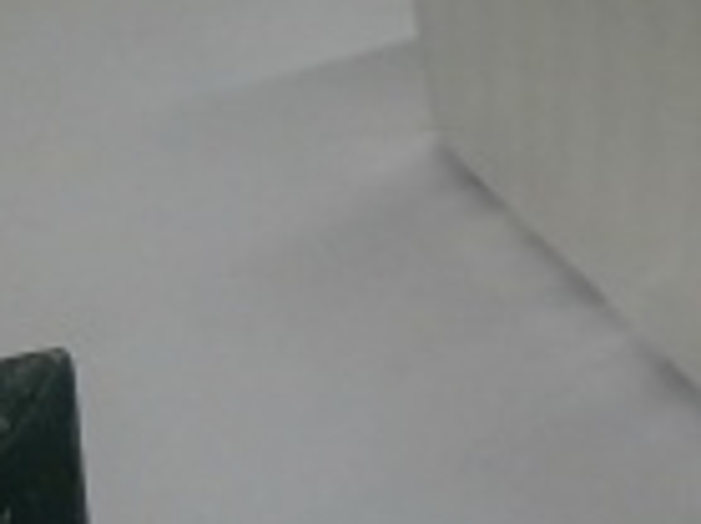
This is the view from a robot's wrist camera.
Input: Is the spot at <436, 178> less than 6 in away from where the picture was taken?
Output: no
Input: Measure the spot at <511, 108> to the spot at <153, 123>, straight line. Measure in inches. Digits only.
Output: 4.6
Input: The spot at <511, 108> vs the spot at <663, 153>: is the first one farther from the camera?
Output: yes
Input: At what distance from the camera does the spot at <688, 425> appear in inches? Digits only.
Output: 8.3
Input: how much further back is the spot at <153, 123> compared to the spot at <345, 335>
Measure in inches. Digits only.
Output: 3.0
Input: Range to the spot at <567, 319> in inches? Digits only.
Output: 9.3
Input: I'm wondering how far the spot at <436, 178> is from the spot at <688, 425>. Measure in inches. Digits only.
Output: 3.9
